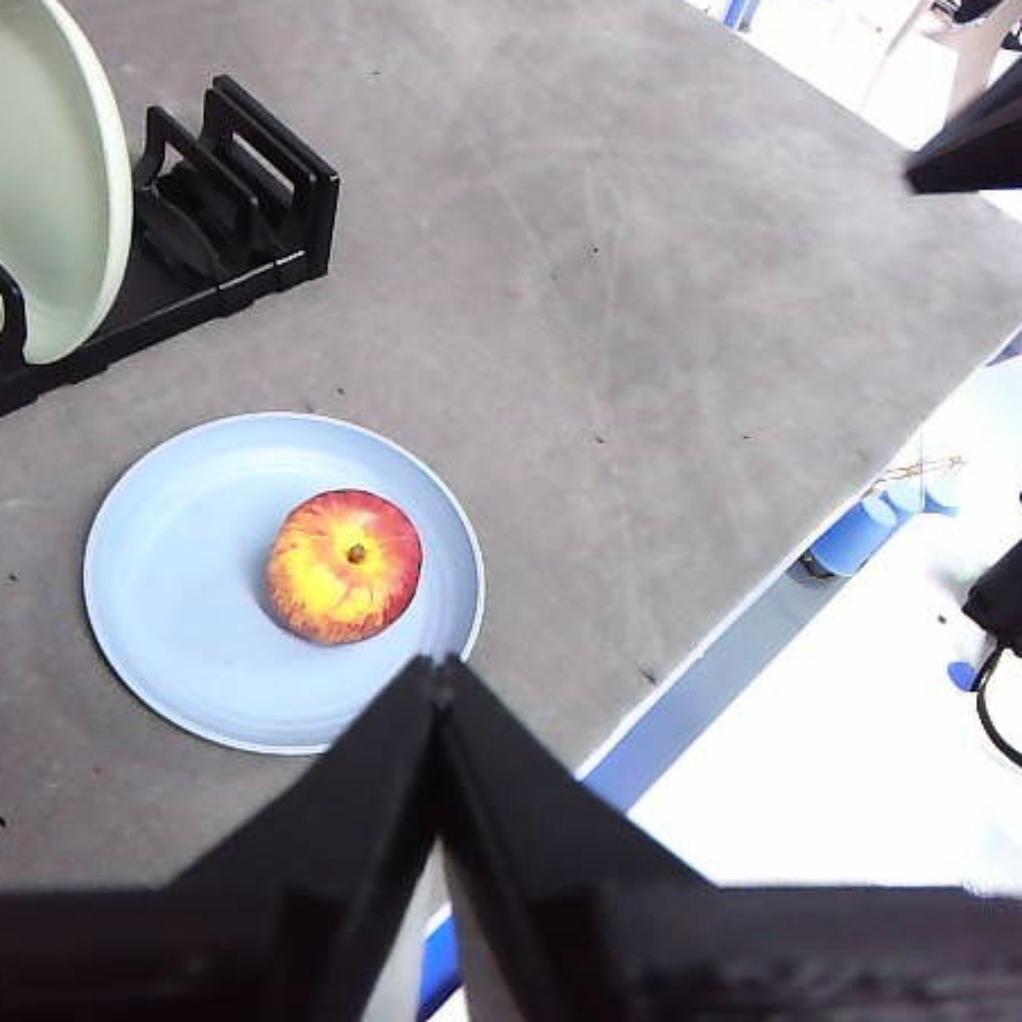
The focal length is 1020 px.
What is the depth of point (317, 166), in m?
0.618
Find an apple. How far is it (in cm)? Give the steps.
Pixel: (344, 559)
Edges: (267, 566), (419, 566)
Apparent span = 419 - 267 = 152 px
Physical span ≈ 7.5 cm
Depth = focal length * physical span / apparent span = 1020 * 7.5 / 152 = 50.3 cm
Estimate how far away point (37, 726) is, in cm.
47.0
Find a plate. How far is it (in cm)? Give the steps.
Pixel: (184, 530)
Edges: (121, 676), (431, 472)
Apparent span = sqrt((431 - 121)^2 + (676 - 472)^2) = 371 px
Physical span ≈ 19.9 cm
Depth = focal length * physical span / apparent span = 1020 * 19.9 / 371 = 54.7 cm
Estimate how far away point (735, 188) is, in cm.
82.5
